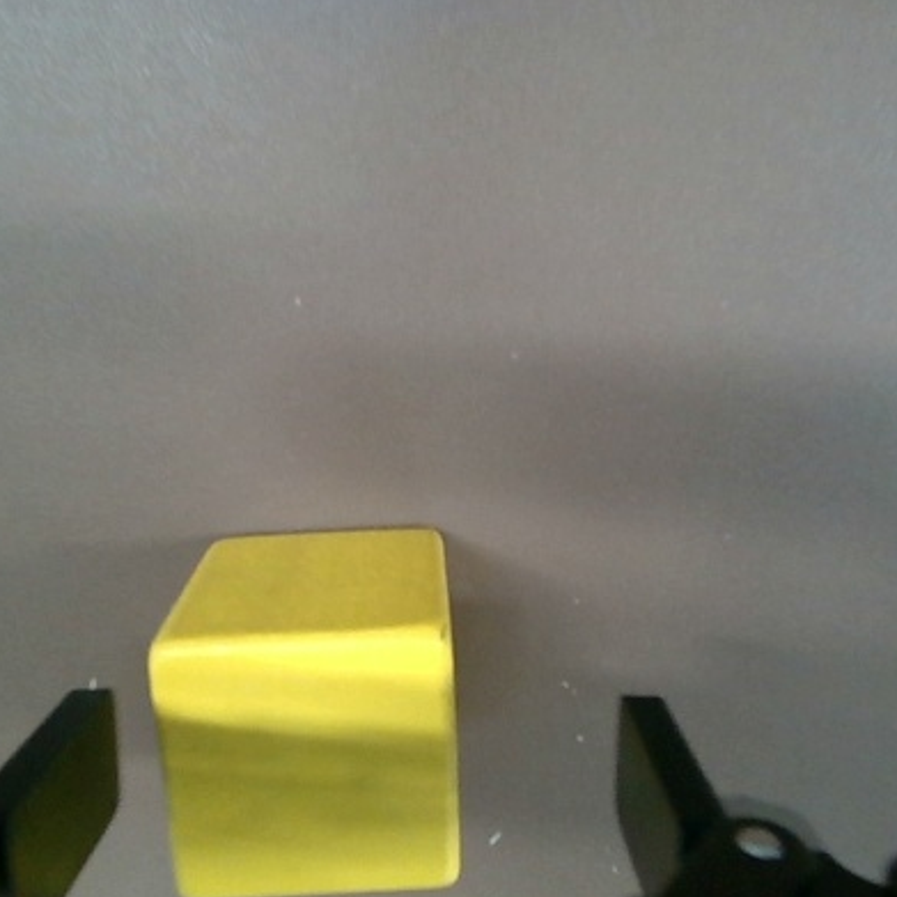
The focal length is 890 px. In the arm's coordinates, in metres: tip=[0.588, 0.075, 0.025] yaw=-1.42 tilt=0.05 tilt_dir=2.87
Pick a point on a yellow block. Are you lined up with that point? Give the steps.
Yellow block: at (308, 739)
Spot straight below the gripper: (376, 721)
Offset right in the picture ≈ -0.010 m
Offset up in the picture ≈ 0.006 m, after correcting for the viewing angle (in raw pixels, the point is below the landing spot)
Picture right, in the arm's axes = (cos(yaw), sin(yaw)) = (cos(-1.42), sin(-1.42)) = (0.150, -0.989)
Picture up, in the arm's axes = (-sin(yaw), cos(yaw)) = (0.989, 0.150)
Move = offset right * picture right + offset up * picture up = -0.010 * (0.150, -0.989) + 0.006 * (0.989, 0.150) = (0.004, 0.011) m
Goal = tip + move = (0.588, 0.075) + (0.004, 0.011) = (0.592, 0.086) m
Distance to move = sqrt(0.004^2 + 0.011^2) = 0.012 m
Lined up (within 0.02 m)? 0.012 < 0.02, so yes
